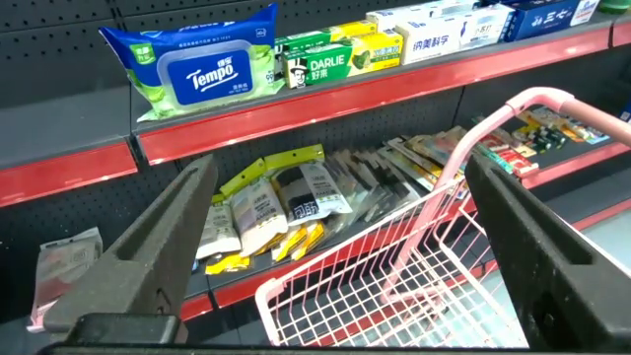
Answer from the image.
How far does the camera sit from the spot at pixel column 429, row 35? ~54.2 cm
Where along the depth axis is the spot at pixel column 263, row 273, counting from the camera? ~74.6 cm
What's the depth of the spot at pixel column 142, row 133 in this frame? ~39.8 cm
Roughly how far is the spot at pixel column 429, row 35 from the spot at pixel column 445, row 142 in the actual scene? ~54.1 cm
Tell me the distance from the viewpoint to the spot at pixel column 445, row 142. ~102.1 cm
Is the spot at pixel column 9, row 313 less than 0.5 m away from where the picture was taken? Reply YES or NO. NO
